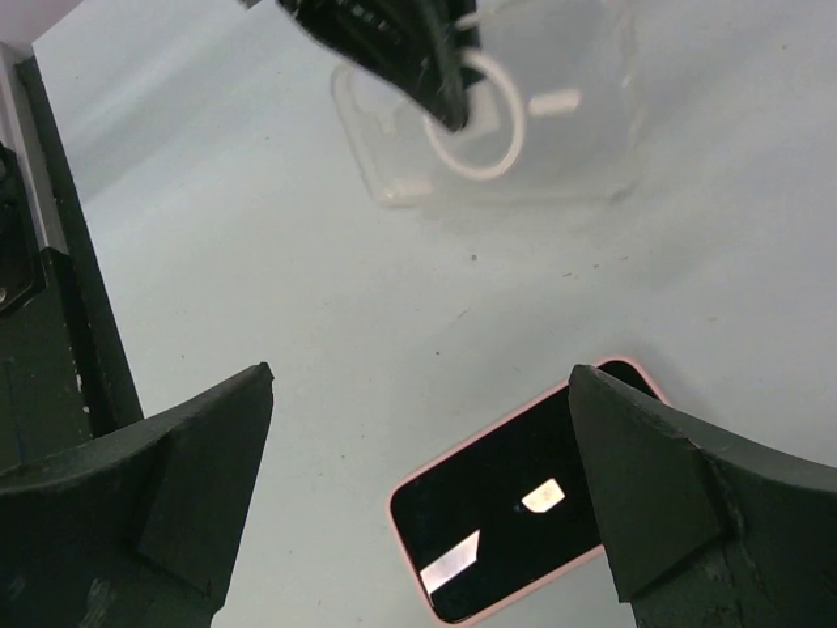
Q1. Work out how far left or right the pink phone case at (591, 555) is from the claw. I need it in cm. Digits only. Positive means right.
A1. 7.8

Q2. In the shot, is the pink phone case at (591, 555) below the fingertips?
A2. yes

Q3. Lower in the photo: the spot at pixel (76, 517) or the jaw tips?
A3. the spot at pixel (76, 517)

